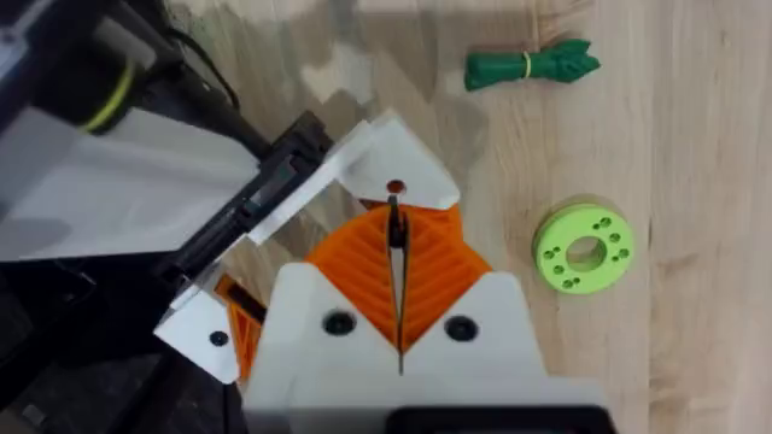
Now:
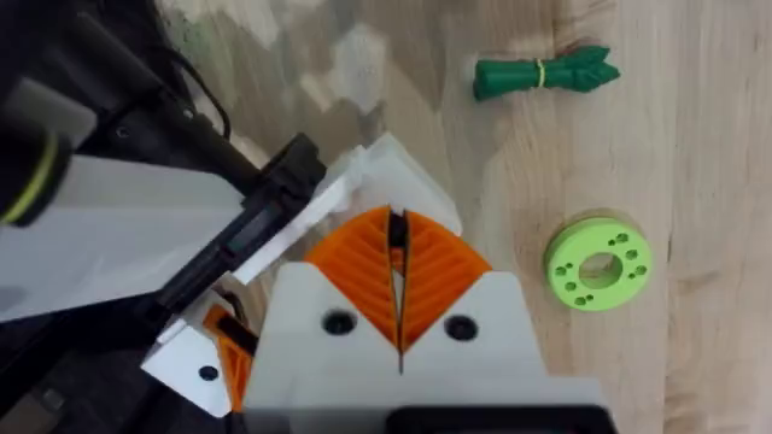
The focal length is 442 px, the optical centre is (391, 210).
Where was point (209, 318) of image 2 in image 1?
[220, 286]
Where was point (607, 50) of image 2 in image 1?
[588, 42]
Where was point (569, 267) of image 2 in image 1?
[557, 250]
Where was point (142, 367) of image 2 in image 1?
[156, 333]
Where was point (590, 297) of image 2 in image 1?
[577, 280]
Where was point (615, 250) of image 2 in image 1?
[600, 233]
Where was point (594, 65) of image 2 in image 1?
[576, 56]
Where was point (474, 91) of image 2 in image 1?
[465, 82]
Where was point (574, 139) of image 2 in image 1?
[559, 128]
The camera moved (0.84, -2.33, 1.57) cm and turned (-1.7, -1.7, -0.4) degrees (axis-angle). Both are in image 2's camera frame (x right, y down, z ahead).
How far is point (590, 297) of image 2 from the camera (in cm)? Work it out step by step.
Match in image 1: (577, 280)
Lens distortion: small
With the camera's turn undone = (577, 280) rotated by (1.7, 1.7, 0.4) degrees = (591, 269)
Shift in y = 269 − 297 = -28 px
Pixels from centre = 269 − 210 = 59 px
Depth = (focal length × move down − pixels from centre × move ahead) / shift = (442 × (-2.33) − 59 × 1.57) / (-28) = (-1029.86 − 92.63) / (-28) = -1122.49 / (-28) = 40.1 cm
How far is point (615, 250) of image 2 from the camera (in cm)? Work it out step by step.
Match in image 1: (600, 233)
Lens distortion: small
With the camera's turn undone = (600, 233) rotated by (1.7, 1.7, 0.4) degrees = (616, 222)
Shift in y = 222 − 250 = -28 px
Pixels from centre = 222 − 210 = 12 px
Depth = (focal length × move down − pixels from centre × move ahead) / shift = (442 × (-2.33) − 12 × 1.57) / (-28) = (-1029.86 − 18.84) / (-28) = -1048.7 / (-28) = 37.5 cm
